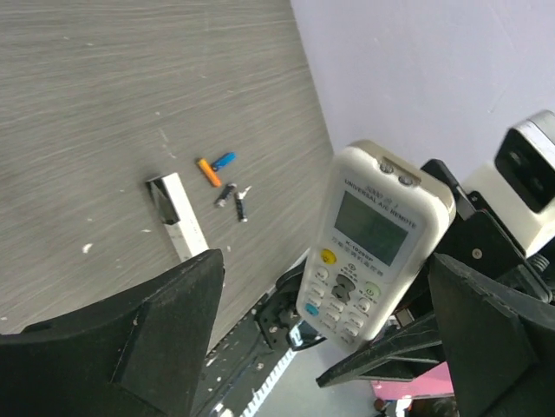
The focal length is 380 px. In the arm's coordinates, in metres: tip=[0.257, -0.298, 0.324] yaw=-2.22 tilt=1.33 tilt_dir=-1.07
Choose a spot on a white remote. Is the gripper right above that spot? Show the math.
White remote: pixel (388, 210)
Spot straight below the gripper: (8, 274)
Error right in the picture ≈ -0.005 m (measured in the arm's xy plane; from this camera angle, the point appears right of the landing spot)
Error up in the picture ≈ 0.014 m
Picture right, in the arm's axes = (cos(yaw), sin(yaw)) = (cos(-2.22), sin(-2.22)) = (-0.605, -0.797)
Picture up, in the arm's axes = (-sin(yaw), cos(yaw)) = (0.797, -0.605)
Move = error right · picture right + error up · picture up = -0.005 · (-0.605, -0.797) + 0.014 · (0.797, -0.605) = (0.014, -0.004) m
New position = tip + move = (0.257, -0.298) + (0.014, -0.004) = (0.271, -0.302) m
Length of the move = √(0.014² + (-0.004)²) = 0.015 m
Lined up (within 0.02 m)? 0.015 < 0.02, so yes
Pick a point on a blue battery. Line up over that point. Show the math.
Blue battery: pixel (227, 158)
Spot straight below the gripper: (8, 274)
Error right in the picture ≈ 0.217 m
Error up in the picture ≈ 0.167 m
Picture right, in the arm's axes = (cos(yaw), sin(yaw)) = (cos(-2.22), sin(-2.22)) = (-0.605, -0.797)
Picture up, in the arm's axes = (-sin(yaw), cos(yaw)) = (0.797, -0.605)
Move = error right · picture right + error up · picture up = 0.217 · (-0.605, -0.797) + 0.167 · (0.797, -0.605) = (0.002, -0.274) m
New position = tip + move = (0.257, -0.298) + (0.002, -0.274) = (0.259, -0.572) m
Length of the move = √(0.002² + (-0.274)²) = 0.274 m
Lined up to begin with (within 0.02 m)? 0.274 ≥ 0.02, so no
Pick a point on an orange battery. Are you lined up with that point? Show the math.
Orange battery: pixel (202, 162)
Spot straight below the gripper: (8, 274)
Error right in the picture ≈ 0.175 m
Error up in the picture ≈ 0.148 m
Picture right, in the arm's axes = (cos(yaw), sin(yaw)) = (cos(-2.22), sin(-2.22)) = (-0.605, -0.797)
Picture up, in the arm's axes = (-sin(yaw), cos(yaw)) = (0.797, -0.605)
Move = error right · picture right + error up · picture up = 0.175 · (-0.605, -0.797) + 0.148 · (0.797, -0.605) = (0.012, -0.229) m
New position = tip + move = (0.257, -0.298) + (0.012, -0.229) = (0.269, -0.527) m
Length of the move = √(0.012² + (-0.229)²) = 0.229 m
Lined up (within 0.02 m)? 0.229 ≥ 0.02, so no
